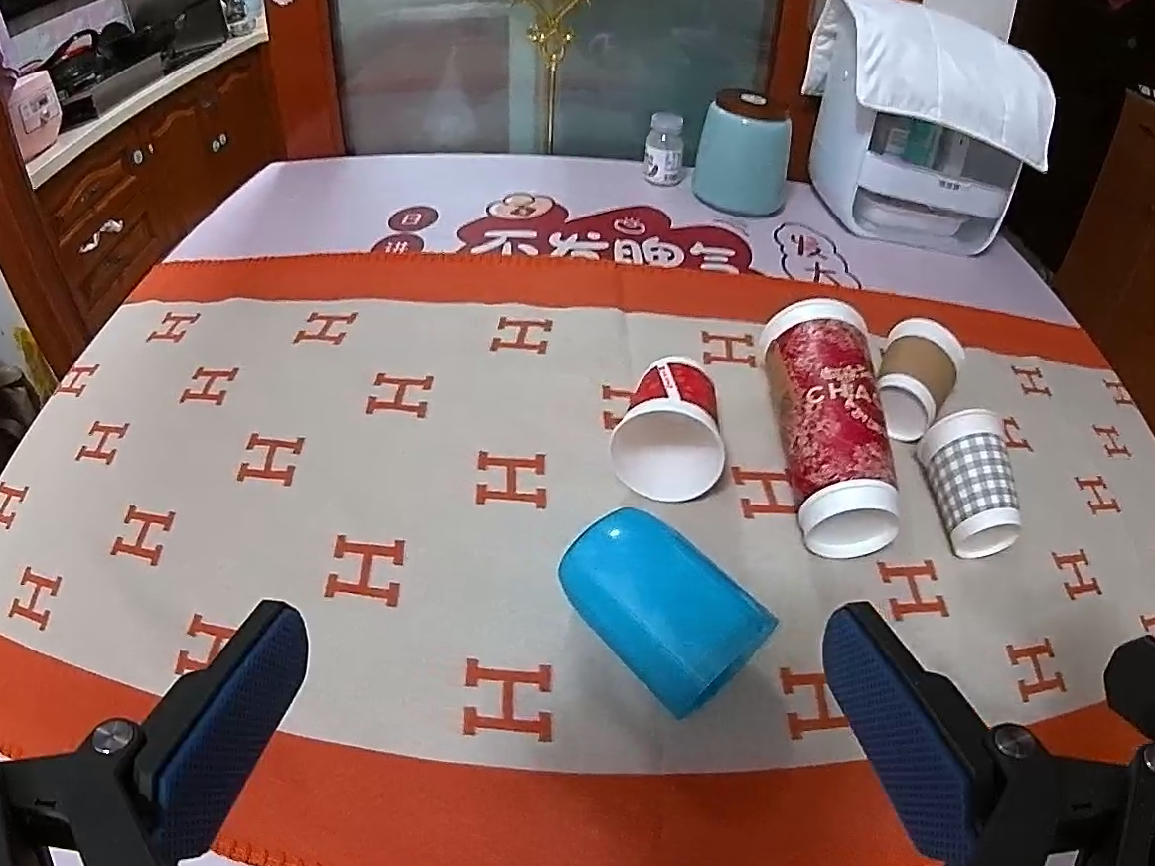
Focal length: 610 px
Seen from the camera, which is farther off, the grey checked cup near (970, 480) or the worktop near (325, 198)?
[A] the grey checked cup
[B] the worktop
B
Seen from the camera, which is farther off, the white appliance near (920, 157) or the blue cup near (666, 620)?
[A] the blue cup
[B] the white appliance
B
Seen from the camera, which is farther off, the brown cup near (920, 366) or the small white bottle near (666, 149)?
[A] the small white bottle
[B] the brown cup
A
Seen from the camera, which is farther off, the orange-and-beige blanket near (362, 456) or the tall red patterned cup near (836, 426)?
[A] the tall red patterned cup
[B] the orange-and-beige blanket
B
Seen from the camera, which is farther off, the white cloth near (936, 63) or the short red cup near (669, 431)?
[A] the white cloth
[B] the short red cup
A
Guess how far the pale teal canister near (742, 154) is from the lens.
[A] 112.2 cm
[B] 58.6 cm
B
